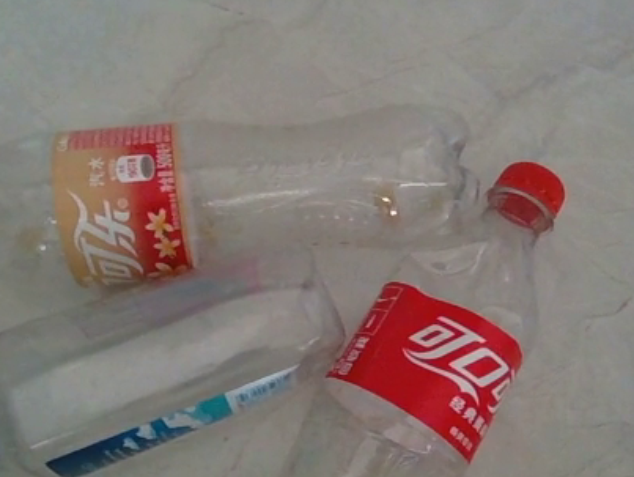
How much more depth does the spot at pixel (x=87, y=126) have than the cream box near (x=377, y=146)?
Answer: not in frame
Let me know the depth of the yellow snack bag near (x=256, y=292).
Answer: no yellow snack bag visible
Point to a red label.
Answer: (x=427, y=367)
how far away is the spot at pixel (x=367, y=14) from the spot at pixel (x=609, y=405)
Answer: 234 millimetres
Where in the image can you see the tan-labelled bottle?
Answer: (x=126, y=211)
